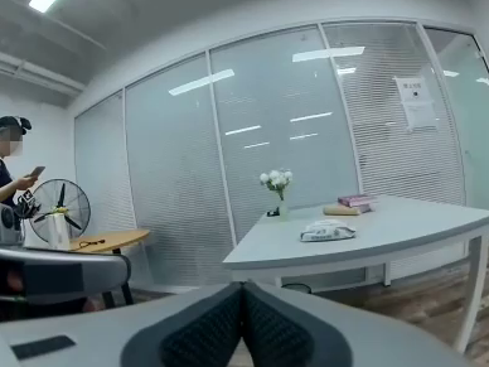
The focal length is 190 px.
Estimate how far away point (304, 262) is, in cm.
53.6
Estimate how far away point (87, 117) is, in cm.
216.5
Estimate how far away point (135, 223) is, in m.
1.962
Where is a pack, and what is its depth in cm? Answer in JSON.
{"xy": [327, 232], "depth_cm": 61.2}
